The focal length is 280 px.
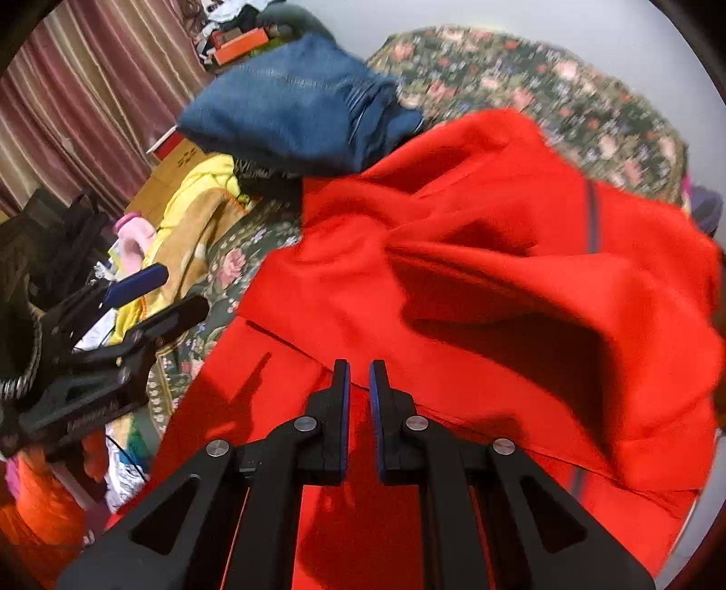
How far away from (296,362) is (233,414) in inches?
2.66

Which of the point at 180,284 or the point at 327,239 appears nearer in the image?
the point at 327,239

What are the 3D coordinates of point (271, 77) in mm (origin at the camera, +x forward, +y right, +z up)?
(251, -102, 274)

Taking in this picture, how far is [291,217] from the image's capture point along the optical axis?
379mm

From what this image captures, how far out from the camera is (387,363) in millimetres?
178

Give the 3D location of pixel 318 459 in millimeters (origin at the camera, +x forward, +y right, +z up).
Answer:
(71, -10, -46)

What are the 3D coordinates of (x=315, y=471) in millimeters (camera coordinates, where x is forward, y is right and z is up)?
(68, -11, -48)

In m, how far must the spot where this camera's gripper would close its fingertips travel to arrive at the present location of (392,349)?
0.059

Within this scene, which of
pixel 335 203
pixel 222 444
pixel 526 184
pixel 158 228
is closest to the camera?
pixel 222 444

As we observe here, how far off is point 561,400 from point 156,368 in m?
0.441

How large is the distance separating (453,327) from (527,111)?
44.9cm

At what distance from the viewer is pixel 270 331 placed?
0.215 m

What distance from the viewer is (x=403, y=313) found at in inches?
7.69

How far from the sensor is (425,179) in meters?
0.239

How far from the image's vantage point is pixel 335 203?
0.256 metres

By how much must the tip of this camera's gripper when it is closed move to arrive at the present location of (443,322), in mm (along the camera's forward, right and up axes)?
(49, 59, 22)

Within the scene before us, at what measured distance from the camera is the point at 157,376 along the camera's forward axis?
30.6cm

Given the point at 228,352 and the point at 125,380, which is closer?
the point at 125,380

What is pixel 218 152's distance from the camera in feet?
0.908

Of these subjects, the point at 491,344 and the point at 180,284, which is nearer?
the point at 491,344

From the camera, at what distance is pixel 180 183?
1.899 ft

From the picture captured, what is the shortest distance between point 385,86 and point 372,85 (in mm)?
21

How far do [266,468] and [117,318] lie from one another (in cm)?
55.2

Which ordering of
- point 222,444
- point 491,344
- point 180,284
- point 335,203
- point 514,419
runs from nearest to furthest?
point 222,444 → point 514,419 → point 491,344 → point 335,203 → point 180,284

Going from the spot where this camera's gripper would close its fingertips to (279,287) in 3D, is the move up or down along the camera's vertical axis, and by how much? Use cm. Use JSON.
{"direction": "up", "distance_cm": 4.7}

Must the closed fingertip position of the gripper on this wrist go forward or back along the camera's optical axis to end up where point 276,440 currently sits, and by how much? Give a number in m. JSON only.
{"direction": "back", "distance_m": 0.057}

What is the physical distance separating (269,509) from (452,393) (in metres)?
0.127
